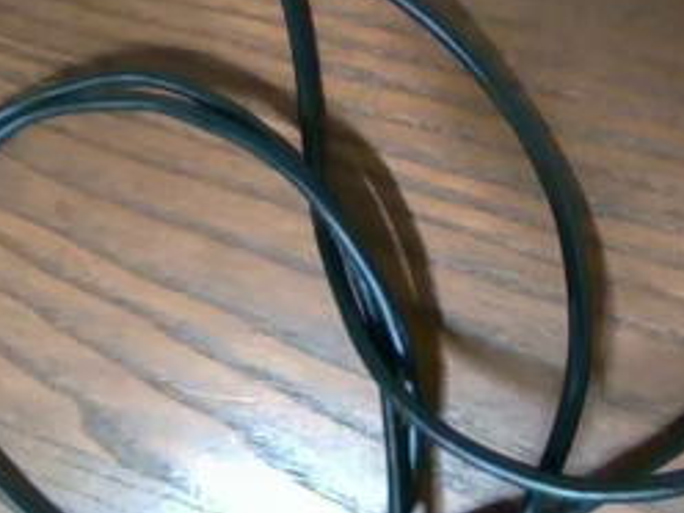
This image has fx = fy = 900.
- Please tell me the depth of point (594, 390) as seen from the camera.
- About 7.7 inches
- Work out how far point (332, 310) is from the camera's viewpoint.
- About 8.2 inches
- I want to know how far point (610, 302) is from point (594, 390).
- About 0.7 inches
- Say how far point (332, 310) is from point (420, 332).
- About 0.8 inches
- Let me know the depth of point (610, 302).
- About 7.6 inches
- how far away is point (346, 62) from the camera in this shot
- About 8.1 inches
